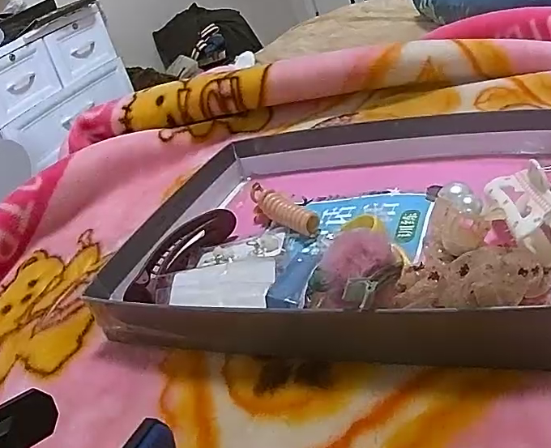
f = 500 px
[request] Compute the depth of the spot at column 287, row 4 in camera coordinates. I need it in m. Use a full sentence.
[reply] Along the camera's viewing axis, the spot at column 287, row 4 is 3.33 metres out.
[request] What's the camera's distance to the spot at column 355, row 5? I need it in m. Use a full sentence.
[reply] The distance from the camera to the spot at column 355, row 5 is 1.54 metres.
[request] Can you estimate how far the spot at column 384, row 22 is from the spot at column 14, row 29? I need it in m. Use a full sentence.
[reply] The actual distance between the spot at column 14, row 29 and the spot at column 384, row 22 is close to 1.17 metres.
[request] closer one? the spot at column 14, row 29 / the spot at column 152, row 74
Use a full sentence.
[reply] Of the spot at column 14, row 29 and the spot at column 152, row 74, the lower depth value goes to the spot at column 14, row 29.
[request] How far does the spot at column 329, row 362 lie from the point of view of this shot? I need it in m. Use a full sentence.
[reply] The distance from the camera to the spot at column 329, row 362 comes out to 0.24 metres.
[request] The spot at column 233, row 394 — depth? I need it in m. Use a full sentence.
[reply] The z-distance from the camera to the spot at column 233, row 394 is 0.25 metres.
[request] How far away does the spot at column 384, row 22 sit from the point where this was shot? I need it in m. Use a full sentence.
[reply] The range from the camera to the spot at column 384, row 22 is 1.13 metres.
